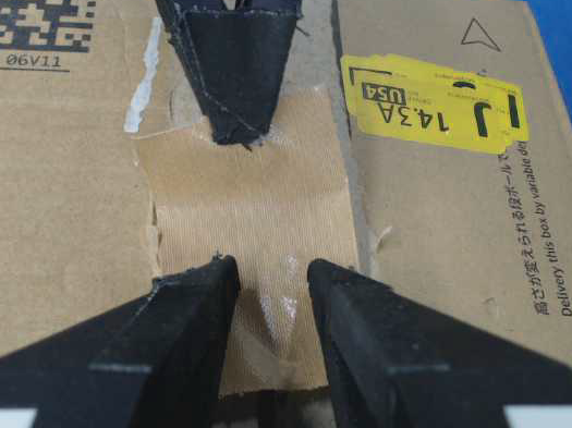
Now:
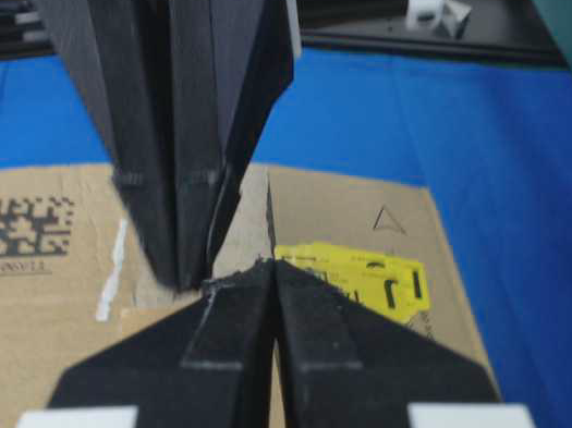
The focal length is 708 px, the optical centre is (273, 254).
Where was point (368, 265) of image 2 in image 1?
[455, 84]
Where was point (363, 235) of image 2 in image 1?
[449, 49]
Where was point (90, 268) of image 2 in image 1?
[117, 67]
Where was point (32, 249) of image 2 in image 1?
[44, 42]
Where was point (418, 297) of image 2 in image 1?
[515, 126]
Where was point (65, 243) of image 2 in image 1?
[86, 38]
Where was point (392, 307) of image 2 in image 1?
[484, 135]
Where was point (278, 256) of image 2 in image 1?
[345, 69]
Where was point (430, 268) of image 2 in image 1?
[530, 93]
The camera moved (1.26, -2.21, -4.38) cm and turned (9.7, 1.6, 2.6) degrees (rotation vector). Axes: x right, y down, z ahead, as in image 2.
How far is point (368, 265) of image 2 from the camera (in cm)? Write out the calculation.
Match in image 1: (455, 84)
Lens distortion: small
With the camera's turn undone = (455, 84) rotated by (-9.7, -1.6, -2.6) degrees = (425, 200)
Shift in y = 200 − 265 = -65 px
Pixels from centre = 200 − 254 = -54 px
Depth = (focal length × move down − pixels from centre × move ahead) / shift = (708 × (-2.21) − (-54) × (-4.38)) / (-65) = (-1564.68 − 236.52) / (-65) = -1801.2 / (-65) = 27.7 cm
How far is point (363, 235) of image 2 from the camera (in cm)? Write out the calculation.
Match in image 1: (449, 49)
Lens distortion: small
With the camera's turn undone = (449, 49) rotated by (-9.7, -1.6, -2.6) degrees = (416, 168)
Shift in y = 168 − 235 = -67 px
Pixels from centre = 168 − 254 = -86 px
Depth = (focal length × move down − pixels from centre × move ahead) / shift = (708 × (-2.21) − (-86) × (-4.38)) / (-67) = (-1564.68 − 376.68) / (-67) = -1941.36 / (-67) = 29.0 cm
